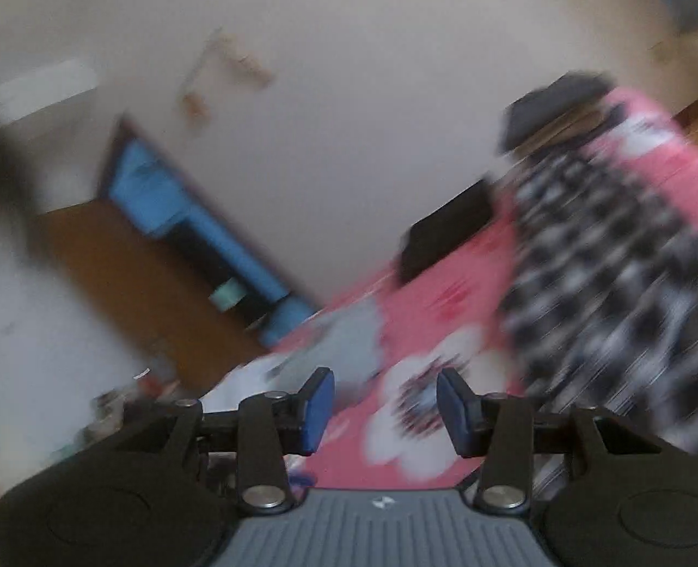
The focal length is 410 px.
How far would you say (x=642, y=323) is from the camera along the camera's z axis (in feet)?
0.95

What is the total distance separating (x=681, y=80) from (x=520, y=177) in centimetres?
134.9

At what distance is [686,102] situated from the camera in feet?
3.94

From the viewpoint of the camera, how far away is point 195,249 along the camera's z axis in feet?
8.60

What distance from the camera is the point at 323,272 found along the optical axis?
2381 mm

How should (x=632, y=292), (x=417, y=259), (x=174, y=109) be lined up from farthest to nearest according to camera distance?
1. (x=174, y=109)
2. (x=417, y=259)
3. (x=632, y=292)

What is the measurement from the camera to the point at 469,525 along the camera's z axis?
50 millimetres

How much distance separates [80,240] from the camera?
2354mm

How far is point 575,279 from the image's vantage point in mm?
422

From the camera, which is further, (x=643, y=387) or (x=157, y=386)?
(x=157, y=386)

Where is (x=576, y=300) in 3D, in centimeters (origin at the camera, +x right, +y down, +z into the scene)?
(24.7, 1.8, 39.6)

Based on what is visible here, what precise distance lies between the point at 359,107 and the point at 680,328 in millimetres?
1770

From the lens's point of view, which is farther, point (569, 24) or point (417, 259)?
point (569, 24)

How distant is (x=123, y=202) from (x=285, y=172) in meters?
1.40

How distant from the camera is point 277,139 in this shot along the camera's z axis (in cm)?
199.6

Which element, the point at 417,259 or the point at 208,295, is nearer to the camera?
the point at 417,259

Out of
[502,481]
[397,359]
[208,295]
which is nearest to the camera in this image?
[502,481]

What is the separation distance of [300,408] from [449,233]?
2.784 ft

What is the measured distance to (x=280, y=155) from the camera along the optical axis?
2.05 m

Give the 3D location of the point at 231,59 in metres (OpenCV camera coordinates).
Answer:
(-0.620, -1.133, 1.793)

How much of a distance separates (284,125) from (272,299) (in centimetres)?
115.5

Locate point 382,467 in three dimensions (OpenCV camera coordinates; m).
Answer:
(0.039, 0.232, 0.478)
